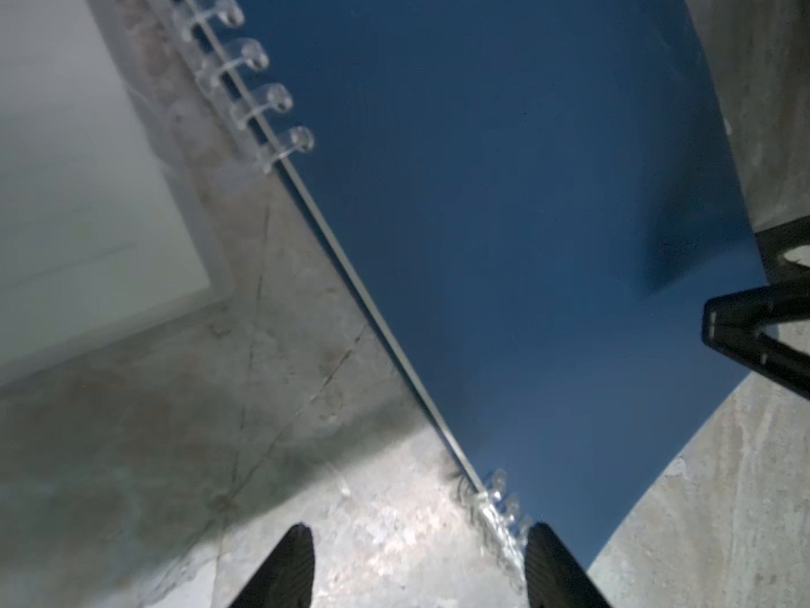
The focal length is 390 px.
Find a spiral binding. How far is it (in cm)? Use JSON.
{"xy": [203, 6], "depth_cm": 9.3}
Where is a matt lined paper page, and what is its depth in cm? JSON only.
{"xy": [29, 235], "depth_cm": 8.4}
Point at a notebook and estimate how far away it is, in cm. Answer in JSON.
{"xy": [504, 166], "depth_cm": 12.4}
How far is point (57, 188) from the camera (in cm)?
8.5
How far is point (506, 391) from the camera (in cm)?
13.3
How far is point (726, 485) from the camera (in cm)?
18.3
